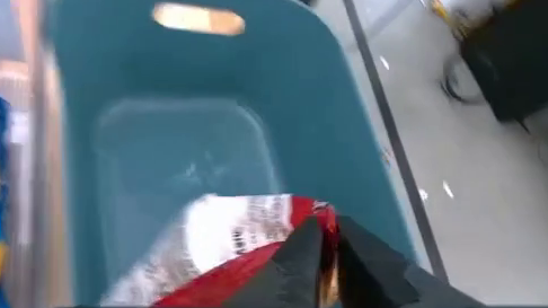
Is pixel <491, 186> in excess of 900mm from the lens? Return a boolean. true
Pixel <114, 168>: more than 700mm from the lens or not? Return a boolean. false
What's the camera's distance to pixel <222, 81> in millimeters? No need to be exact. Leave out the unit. 322
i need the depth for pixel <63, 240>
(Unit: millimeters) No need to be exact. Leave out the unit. 258
